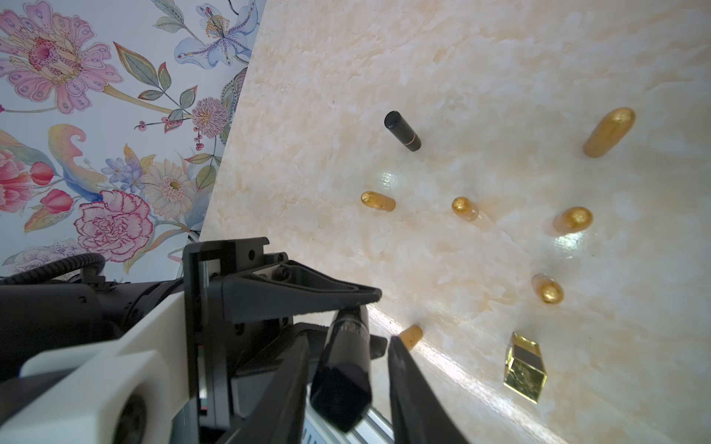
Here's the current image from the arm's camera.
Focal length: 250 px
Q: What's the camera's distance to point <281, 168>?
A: About 484 mm
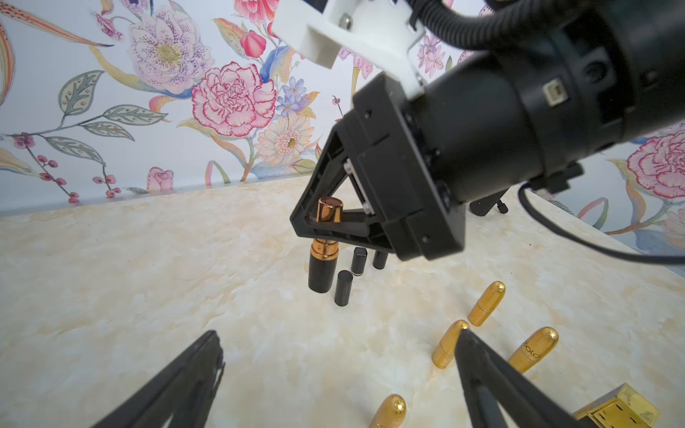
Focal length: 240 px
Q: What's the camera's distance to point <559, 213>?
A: About 569 mm
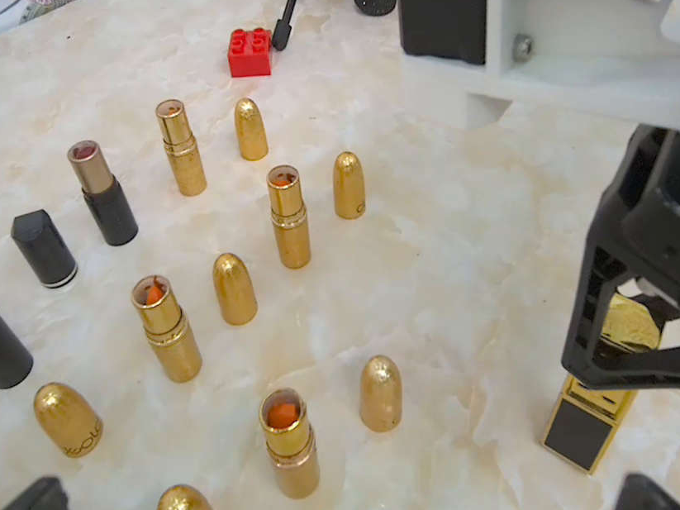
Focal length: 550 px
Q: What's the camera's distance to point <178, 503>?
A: About 212 mm
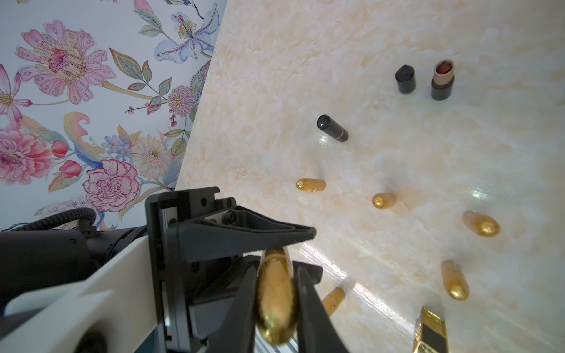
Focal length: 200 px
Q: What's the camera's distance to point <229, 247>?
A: About 108 mm
